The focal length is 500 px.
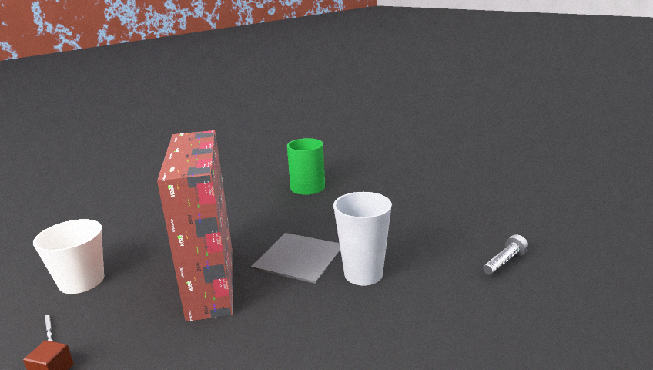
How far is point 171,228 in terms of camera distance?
23.19 inches

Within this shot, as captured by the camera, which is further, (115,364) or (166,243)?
(166,243)

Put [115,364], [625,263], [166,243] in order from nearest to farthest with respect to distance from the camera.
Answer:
[115,364]
[625,263]
[166,243]

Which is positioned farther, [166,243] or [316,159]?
[316,159]

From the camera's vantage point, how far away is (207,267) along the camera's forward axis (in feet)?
2.03

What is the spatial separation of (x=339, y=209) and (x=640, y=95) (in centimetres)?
125.6

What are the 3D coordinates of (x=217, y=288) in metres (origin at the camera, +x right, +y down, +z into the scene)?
(-0.138, 0.131, 0.633)

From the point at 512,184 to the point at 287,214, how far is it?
17.41 inches

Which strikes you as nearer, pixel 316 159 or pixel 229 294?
pixel 229 294

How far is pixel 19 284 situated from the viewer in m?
0.74

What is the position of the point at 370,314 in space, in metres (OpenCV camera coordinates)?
(0.057, 0.166, 0.643)

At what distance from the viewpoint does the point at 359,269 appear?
27.02 inches

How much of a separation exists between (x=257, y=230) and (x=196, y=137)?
0.23 m

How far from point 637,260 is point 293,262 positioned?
50.1 centimetres

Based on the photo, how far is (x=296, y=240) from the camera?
81.1 cm

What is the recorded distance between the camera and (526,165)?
1060mm

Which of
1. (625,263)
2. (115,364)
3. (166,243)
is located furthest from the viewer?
(166,243)

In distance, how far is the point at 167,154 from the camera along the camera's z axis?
25.02 inches

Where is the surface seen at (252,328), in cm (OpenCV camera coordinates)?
(-9.2, 18.0, 62.8)

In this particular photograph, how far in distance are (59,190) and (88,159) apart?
0.18 metres

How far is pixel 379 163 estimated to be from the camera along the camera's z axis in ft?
3.63

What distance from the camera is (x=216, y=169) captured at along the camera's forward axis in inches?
26.08

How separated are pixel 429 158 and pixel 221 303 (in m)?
0.64
